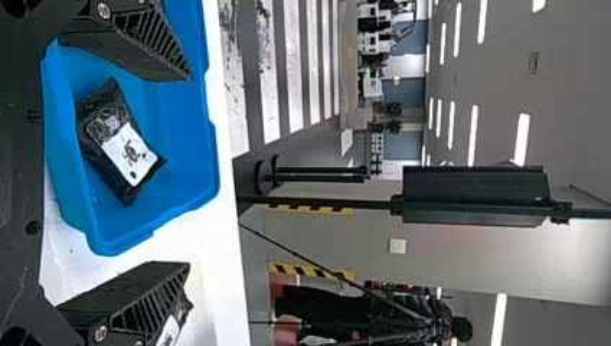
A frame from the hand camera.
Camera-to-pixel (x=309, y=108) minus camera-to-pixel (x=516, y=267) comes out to 1.89 meters.
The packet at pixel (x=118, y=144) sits 0.37 meters from the camera.
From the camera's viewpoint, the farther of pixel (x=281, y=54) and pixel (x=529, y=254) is pixel (x=281, y=54).
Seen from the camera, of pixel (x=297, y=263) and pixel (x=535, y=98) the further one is pixel (x=535, y=98).
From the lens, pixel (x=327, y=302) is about 3.02 meters away.
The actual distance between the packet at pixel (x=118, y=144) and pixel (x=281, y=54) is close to 3.03 meters.
